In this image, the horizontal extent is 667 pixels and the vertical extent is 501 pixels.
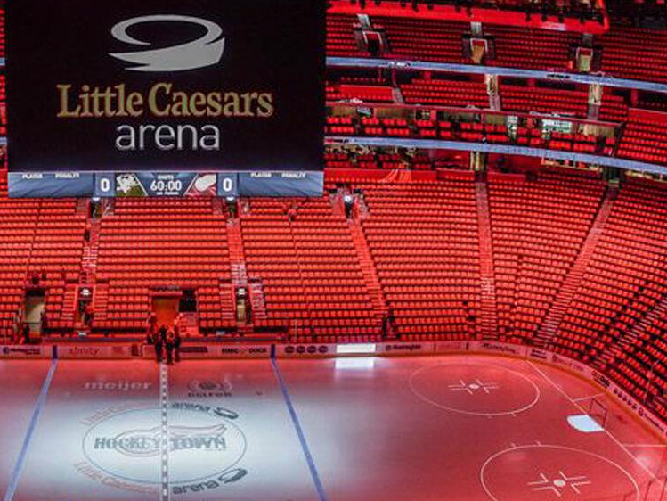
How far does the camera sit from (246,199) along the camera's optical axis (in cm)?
3840

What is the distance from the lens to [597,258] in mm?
37134

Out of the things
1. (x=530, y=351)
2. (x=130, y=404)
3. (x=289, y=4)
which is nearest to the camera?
(x=289, y=4)

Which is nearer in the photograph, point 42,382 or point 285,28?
point 285,28

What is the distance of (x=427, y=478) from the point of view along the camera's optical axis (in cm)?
2454

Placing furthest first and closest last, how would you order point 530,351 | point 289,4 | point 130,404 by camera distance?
point 530,351, point 130,404, point 289,4

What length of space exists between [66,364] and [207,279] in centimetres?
617

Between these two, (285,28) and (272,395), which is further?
(272,395)

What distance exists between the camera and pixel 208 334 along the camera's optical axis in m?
32.8

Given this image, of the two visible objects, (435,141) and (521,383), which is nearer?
(521,383)

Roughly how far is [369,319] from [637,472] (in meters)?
11.0

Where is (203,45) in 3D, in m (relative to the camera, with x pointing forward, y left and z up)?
(20.12, 2.64, 4.15)

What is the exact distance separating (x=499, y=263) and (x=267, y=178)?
692 inches

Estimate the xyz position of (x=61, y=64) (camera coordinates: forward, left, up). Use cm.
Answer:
(1972, 549, 379)

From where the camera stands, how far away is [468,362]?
1312 inches

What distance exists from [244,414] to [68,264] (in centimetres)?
1050

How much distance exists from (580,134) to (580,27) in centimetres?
480

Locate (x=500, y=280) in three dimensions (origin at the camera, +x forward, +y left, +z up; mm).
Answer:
(36566, -5672, -1077)

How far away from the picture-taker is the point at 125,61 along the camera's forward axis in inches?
781

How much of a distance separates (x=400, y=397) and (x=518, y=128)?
14.8 meters

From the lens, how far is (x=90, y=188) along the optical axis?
68.6 feet

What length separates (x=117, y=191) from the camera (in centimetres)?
2087

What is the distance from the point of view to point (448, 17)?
114ft
